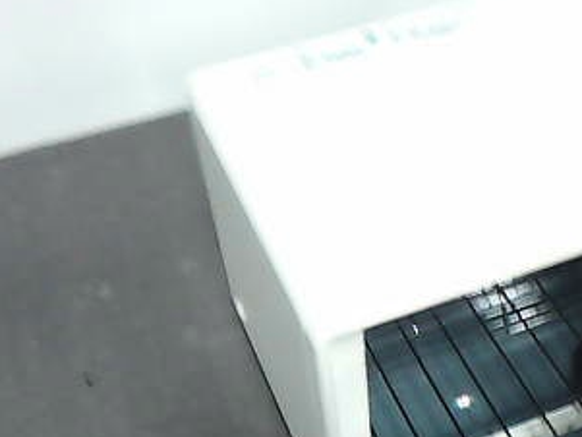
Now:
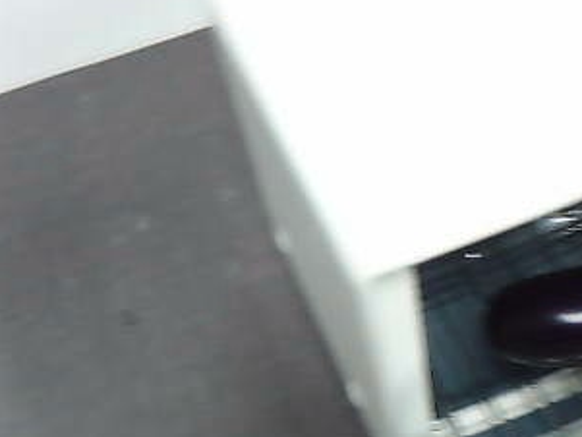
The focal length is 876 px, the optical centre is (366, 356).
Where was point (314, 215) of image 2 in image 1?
[273, 283]
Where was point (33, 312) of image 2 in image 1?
out of view
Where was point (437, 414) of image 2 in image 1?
out of view
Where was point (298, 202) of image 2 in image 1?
[258, 272]
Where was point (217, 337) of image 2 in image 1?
[172, 399]
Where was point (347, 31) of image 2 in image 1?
[307, 126]
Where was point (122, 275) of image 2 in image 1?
[83, 338]
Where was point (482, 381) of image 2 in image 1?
out of view
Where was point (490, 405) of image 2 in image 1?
out of view
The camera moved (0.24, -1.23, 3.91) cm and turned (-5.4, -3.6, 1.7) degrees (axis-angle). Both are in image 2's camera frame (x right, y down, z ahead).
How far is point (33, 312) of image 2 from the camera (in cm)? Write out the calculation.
Match in image 1: out of view, so can't triangulate
Estimated depth ≈ 59.6 cm
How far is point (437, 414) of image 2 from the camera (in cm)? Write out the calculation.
Match in image 1: out of view, so can't triangulate
Estimated depth ≈ 46.4 cm
